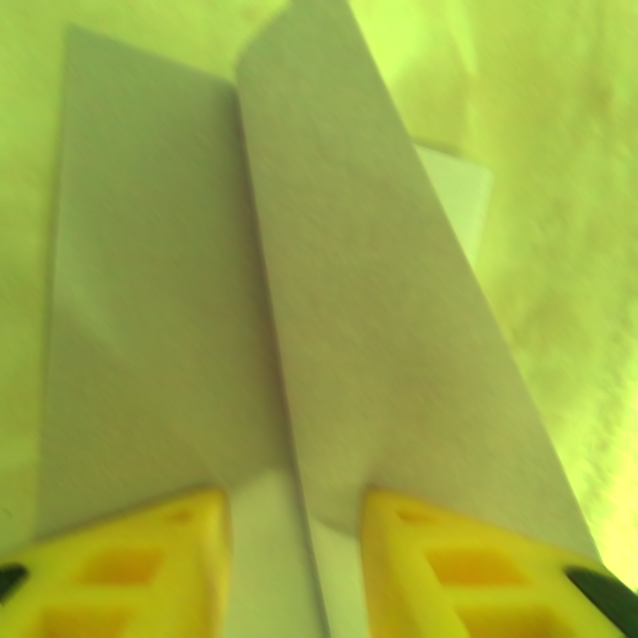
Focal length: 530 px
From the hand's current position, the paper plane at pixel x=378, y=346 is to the right.
